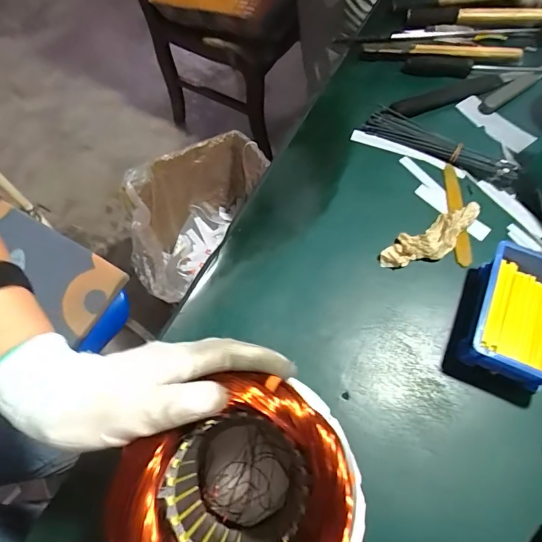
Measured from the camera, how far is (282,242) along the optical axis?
53.7 cm

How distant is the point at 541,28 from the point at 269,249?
588mm

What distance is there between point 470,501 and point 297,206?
39.2 centimetres

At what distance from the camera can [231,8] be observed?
1.04 metres

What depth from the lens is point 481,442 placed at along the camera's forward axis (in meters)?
0.42

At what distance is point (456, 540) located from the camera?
1.268 ft

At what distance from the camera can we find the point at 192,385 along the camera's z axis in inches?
9.77

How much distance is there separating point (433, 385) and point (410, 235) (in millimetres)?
188

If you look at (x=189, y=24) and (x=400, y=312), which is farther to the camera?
(x=189, y=24)

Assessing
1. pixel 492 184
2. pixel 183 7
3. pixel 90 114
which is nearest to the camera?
pixel 492 184

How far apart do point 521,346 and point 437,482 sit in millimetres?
194

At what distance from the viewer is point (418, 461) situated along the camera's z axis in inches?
16.58

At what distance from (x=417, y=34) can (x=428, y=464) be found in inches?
26.60

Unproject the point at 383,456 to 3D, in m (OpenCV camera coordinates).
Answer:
(0.120, 0.196, 0.425)

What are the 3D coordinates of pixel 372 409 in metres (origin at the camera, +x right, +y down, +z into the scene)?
(0.112, 0.154, 0.445)

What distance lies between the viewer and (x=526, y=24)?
667 mm

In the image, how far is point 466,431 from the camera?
1.407ft

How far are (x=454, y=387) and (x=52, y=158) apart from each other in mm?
1830

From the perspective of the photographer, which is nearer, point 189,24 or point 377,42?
point 377,42

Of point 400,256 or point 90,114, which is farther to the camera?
point 90,114

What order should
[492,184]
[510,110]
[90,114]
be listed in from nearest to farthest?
[492,184], [510,110], [90,114]

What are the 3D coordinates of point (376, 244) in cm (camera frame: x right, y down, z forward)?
(13.7, -3.5, 52.3)

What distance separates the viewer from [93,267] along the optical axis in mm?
842
